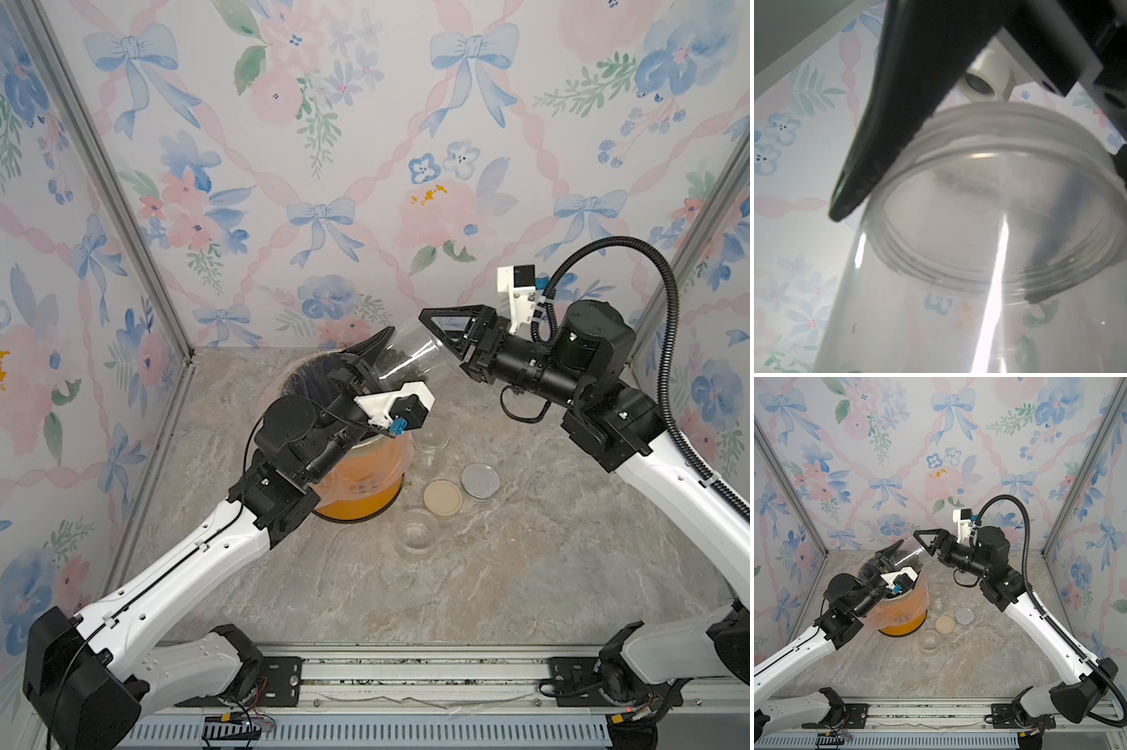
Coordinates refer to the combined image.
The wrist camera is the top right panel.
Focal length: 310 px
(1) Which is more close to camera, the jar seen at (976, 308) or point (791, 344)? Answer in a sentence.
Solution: Of the jar seen at (976, 308) and point (791, 344), nearest the camera position is the jar seen at (976, 308).
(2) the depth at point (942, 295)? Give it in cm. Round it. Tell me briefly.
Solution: Point (942, 295) has a depth from the camera of 7 cm.
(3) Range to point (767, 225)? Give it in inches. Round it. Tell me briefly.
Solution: Point (767, 225) lies at roughly 23 in from the camera.
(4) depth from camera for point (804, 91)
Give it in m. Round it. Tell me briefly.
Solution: Along the camera's viewing axis, point (804, 91) is 0.68 m out.
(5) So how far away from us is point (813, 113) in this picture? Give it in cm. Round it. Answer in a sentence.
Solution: In this image, the depth of point (813, 113) is roughly 67 cm.
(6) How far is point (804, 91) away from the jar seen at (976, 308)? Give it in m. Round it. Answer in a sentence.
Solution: distance from point (804, 91) to the jar seen at (976, 308) is roughly 0.70 m
